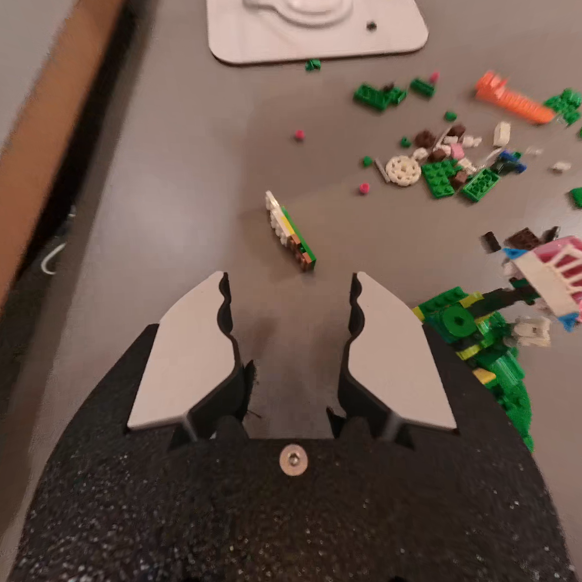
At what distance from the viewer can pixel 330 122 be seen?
0.22 m

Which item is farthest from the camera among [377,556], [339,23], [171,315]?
[339,23]

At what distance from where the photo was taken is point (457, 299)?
6.43 inches

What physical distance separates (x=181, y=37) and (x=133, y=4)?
8.1cm

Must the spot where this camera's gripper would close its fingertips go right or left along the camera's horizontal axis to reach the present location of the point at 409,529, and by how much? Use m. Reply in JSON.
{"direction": "right", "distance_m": 0.020}

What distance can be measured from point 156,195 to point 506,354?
272 mm

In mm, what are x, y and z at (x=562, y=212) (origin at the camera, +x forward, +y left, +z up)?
(197, -219, 64)

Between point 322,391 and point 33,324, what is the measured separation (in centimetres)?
19.8

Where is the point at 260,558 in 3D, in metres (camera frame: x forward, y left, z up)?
(0.038, 0.005, -0.042)

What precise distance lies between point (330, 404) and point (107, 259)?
0.615ft

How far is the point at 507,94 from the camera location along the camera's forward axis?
8.91 inches

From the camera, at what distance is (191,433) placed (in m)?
0.06

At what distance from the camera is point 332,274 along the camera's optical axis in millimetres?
179

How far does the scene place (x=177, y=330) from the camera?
8.7cm

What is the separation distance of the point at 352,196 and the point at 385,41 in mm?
191

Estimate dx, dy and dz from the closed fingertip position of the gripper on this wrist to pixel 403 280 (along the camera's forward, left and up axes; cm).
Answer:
(3.4, -8.2, -0.2)

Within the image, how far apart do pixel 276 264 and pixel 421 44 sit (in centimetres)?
28.2

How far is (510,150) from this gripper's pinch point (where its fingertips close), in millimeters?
236

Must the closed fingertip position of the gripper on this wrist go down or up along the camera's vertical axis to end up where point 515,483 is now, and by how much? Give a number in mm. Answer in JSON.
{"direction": "down", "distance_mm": 49}

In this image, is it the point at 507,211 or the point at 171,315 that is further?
the point at 507,211

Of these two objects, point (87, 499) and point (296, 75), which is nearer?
point (87, 499)

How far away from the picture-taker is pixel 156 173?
0.20m

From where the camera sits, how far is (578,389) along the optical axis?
0.517 feet

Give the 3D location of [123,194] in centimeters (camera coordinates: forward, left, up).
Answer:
(19.6, 13.5, 7.8)

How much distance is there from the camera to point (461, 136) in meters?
0.22

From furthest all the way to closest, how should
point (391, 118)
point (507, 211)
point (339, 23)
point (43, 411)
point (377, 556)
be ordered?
point (339, 23) → point (391, 118) → point (507, 211) → point (43, 411) → point (377, 556)

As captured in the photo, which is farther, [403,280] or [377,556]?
[403,280]
